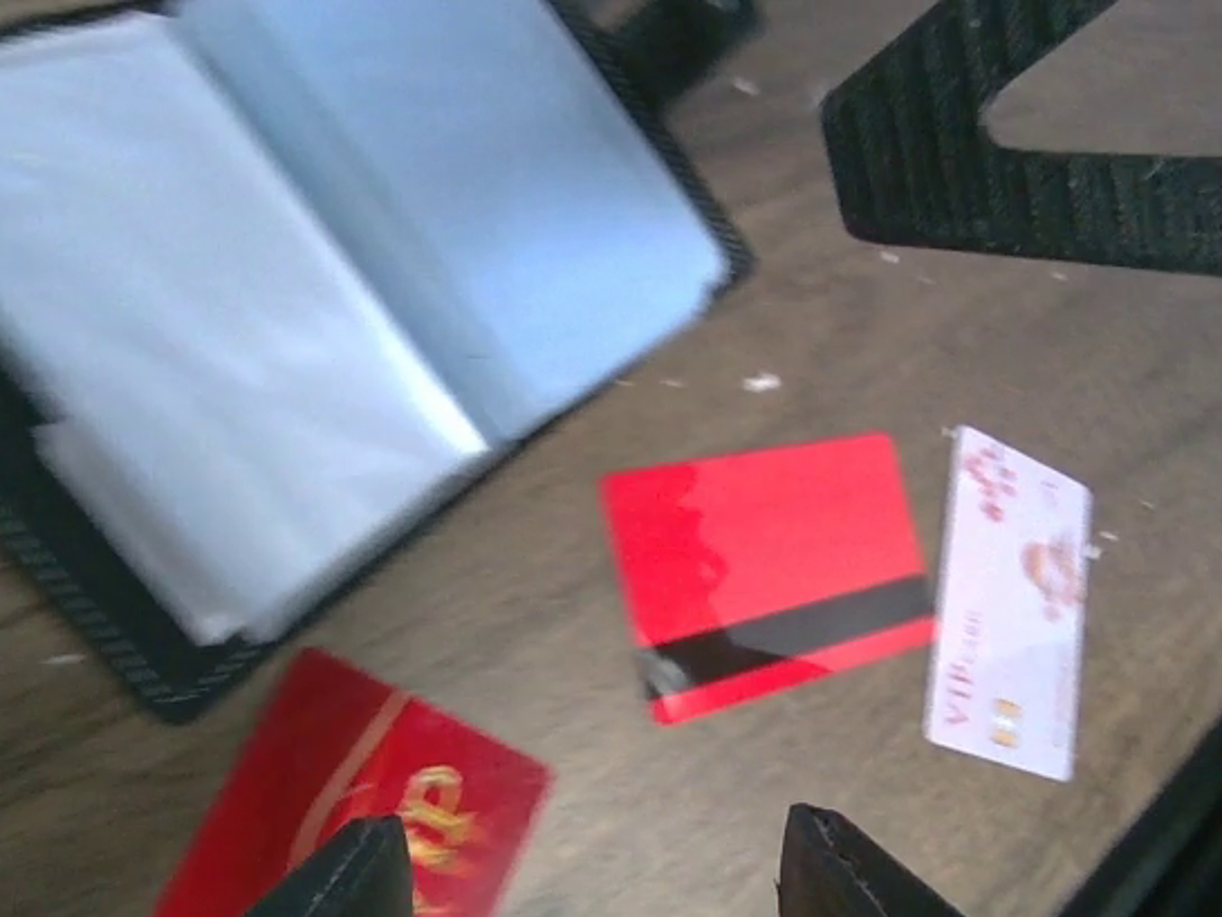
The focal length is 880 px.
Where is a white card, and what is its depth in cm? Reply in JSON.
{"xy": [1019, 516], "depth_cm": 24.2}
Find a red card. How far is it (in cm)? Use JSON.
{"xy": [770, 566], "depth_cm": 20.0}
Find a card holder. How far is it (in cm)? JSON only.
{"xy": [52, 469], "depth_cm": 13.7}
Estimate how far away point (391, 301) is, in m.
0.158
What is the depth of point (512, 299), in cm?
16.4
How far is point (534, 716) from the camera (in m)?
0.170
